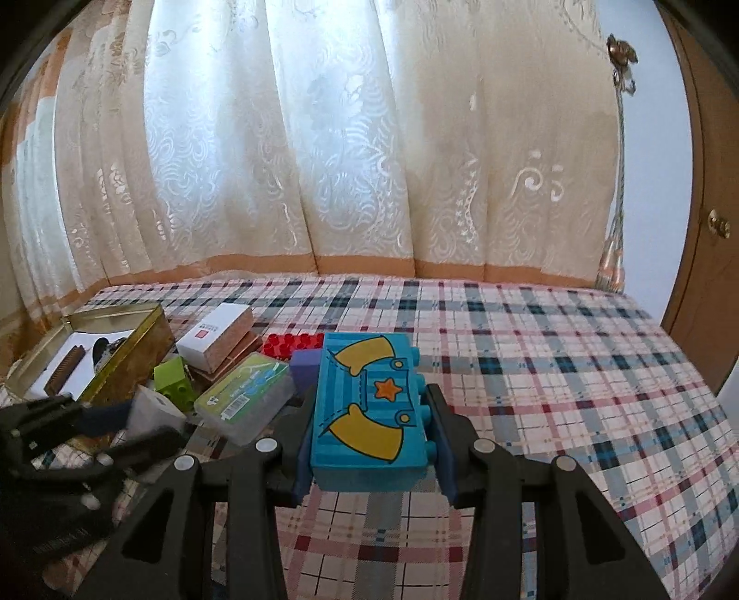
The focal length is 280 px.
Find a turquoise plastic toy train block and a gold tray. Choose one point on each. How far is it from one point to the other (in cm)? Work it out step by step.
Turquoise plastic toy train block: pixel (370, 444), depth ≈ 8.6 cm
Gold tray: pixel (132, 363), depth ≈ 20.7 cm
Offset in the image plane ≈ 24.2 cm
Depth offset = 20.7 − 8.6 = 12.1 cm
Total distance = √(offset in the image plane² + depth offset²) = √(24.2² + 12.1²) = 27.1 cm
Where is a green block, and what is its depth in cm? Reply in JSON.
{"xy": [173, 382], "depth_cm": 18.9}
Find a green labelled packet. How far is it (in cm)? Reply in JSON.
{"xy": [227, 400], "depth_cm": 18.3}
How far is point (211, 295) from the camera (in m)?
0.40
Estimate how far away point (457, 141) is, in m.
0.29
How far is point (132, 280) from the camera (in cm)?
47.6
